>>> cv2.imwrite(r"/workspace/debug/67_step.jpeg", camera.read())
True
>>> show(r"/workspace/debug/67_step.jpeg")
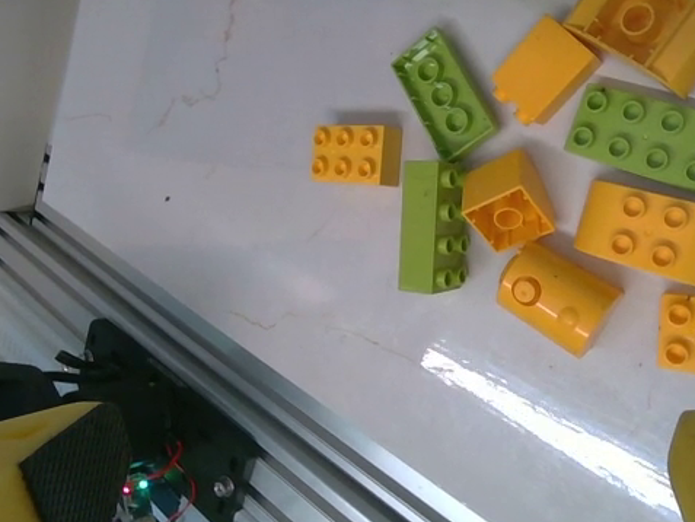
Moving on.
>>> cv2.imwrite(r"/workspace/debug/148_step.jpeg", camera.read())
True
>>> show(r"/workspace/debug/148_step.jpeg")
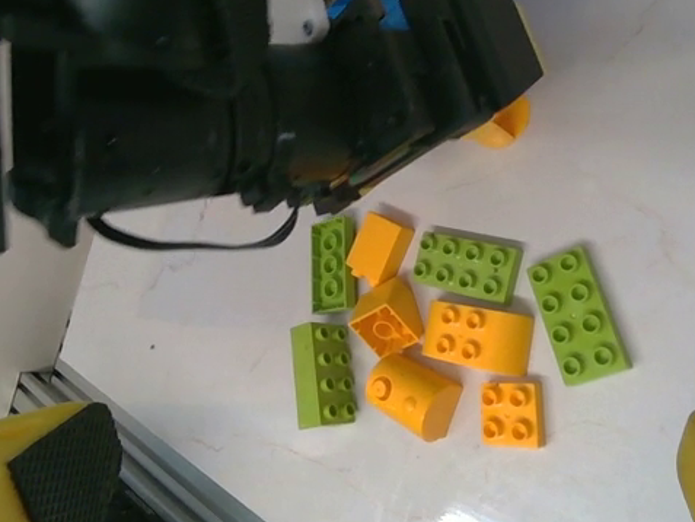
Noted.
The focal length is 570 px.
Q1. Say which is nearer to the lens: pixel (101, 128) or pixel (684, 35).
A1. Pixel (101, 128).

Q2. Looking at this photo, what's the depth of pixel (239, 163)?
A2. 19.9 cm.

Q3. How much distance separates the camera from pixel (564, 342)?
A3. 27.6 cm.

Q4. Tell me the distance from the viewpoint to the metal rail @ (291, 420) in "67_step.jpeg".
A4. 37.8 cm.

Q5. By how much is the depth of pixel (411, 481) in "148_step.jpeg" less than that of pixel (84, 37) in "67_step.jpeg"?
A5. 16.3 cm.

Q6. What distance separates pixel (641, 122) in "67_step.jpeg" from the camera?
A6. 23.0 cm.

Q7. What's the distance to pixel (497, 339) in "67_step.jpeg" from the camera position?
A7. 28.6 cm.

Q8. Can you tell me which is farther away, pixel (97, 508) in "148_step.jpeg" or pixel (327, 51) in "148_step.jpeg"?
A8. Pixel (327, 51) in "148_step.jpeg".

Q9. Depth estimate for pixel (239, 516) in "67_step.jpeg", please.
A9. 40.7 cm.

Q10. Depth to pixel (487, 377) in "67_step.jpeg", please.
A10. 29.0 cm.

